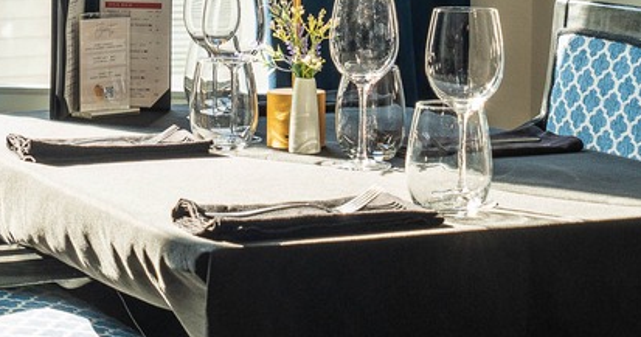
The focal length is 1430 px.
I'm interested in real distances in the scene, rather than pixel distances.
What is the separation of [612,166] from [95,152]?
2.46 ft

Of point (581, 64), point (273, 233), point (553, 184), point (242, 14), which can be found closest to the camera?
point (273, 233)

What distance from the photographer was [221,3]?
2.23 metres

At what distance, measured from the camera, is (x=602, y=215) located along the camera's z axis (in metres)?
1.70

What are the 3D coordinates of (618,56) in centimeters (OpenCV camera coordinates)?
(59, -22, 286)

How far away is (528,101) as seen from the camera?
4.22m

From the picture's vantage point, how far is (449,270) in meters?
1.59

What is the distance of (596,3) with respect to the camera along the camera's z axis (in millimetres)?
2958

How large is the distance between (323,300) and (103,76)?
1.11 metres

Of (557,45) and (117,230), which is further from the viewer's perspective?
(557,45)

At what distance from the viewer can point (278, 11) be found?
2263mm

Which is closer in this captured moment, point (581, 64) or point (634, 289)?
point (634, 289)

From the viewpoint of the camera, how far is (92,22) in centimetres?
249

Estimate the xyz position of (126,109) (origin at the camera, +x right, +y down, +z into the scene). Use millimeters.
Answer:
(-351, -106, 2566)

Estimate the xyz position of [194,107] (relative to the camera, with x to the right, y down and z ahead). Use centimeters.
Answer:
(-19, -9, 220)

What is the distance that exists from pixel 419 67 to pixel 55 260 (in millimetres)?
2142

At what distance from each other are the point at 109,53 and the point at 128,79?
0.20ft

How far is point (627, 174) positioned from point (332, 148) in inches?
19.3

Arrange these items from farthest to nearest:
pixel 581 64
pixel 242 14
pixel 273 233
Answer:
pixel 581 64, pixel 242 14, pixel 273 233

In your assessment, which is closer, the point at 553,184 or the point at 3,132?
the point at 553,184

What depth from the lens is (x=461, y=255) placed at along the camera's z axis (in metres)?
1.59

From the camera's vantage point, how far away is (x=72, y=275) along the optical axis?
7.29 ft

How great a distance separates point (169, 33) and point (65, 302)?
561 millimetres
